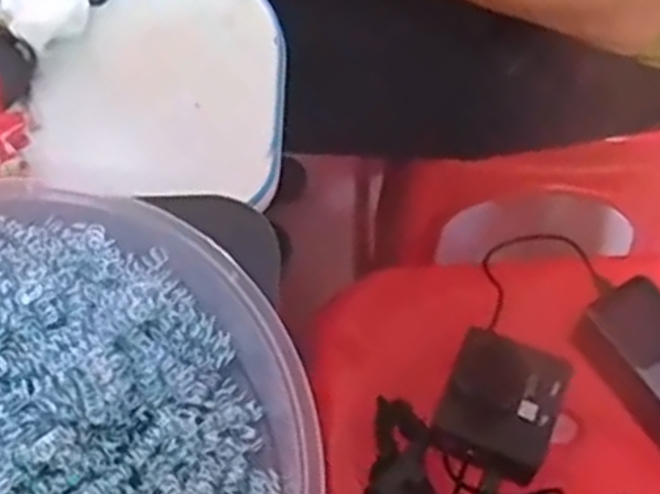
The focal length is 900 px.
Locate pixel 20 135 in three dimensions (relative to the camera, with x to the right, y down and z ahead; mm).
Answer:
(-176, -63, 508)

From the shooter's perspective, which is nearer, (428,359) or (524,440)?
(524,440)

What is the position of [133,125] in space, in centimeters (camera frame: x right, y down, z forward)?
(-11.5, -7.2, 52.7)

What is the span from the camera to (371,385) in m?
0.628

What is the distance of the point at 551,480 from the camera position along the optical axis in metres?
0.607

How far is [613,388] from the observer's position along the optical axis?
0.625m

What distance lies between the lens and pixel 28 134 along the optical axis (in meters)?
0.517

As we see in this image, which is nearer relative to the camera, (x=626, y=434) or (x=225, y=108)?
(x=225, y=108)

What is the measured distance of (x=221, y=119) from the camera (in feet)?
1.735

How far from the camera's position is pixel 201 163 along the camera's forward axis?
0.515 m

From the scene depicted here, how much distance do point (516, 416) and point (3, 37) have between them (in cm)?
38.8

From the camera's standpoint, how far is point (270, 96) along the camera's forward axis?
53.1 centimetres

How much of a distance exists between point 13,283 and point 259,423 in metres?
0.104

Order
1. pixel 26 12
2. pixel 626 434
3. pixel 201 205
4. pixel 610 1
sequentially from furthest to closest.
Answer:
pixel 626 434
pixel 26 12
pixel 610 1
pixel 201 205

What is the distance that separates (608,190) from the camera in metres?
0.818

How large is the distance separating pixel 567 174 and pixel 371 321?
0.872ft

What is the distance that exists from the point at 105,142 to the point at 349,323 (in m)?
0.219

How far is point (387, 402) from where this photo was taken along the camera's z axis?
23.59 inches

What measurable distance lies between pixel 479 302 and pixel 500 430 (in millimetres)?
102

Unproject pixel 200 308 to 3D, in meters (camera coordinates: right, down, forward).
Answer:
(-0.048, 0.023, 0.332)

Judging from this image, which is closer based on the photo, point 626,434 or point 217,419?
point 217,419

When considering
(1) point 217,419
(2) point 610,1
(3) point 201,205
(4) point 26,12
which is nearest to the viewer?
(1) point 217,419

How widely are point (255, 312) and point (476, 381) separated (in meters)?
0.301
